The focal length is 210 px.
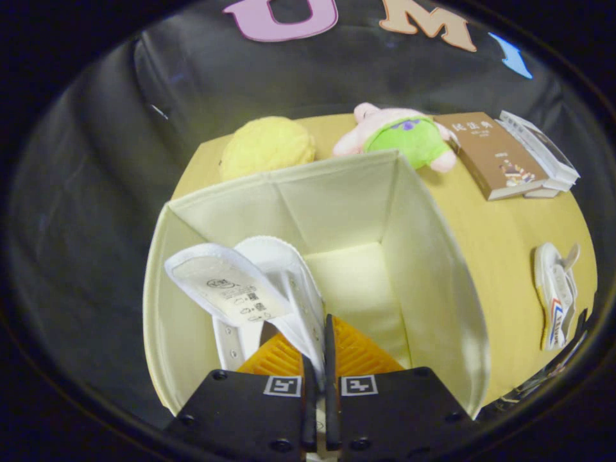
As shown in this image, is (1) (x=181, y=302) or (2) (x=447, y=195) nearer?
(1) (x=181, y=302)

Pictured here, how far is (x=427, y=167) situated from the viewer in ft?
1.070

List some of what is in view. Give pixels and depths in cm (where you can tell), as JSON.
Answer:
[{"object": "table", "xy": [503, 237], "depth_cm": 23.7}, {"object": "white shoe", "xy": [285, 289]}, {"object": "open box", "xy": [419, 269], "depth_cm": 14.5}]

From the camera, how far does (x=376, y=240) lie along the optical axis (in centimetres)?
26.4

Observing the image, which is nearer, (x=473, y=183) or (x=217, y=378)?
(x=217, y=378)

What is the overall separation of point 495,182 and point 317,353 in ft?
1.308

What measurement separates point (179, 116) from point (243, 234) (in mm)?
656

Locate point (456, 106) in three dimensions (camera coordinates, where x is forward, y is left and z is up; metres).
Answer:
(0.474, -0.515, 0.525)

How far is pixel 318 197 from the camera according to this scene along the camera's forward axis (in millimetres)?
170

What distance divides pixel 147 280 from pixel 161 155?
0.666 meters

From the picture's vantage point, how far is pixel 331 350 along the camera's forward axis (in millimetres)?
94

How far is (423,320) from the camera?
146 millimetres

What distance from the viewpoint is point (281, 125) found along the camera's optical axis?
0.977 feet

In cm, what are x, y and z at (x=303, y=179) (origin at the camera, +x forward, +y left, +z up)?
(15.0, 0.3, 4.3)

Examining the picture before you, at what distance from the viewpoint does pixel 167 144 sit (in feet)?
1.792

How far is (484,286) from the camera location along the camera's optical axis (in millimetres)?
213

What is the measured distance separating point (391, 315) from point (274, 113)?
0.687 metres

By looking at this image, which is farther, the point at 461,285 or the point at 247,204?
the point at 247,204
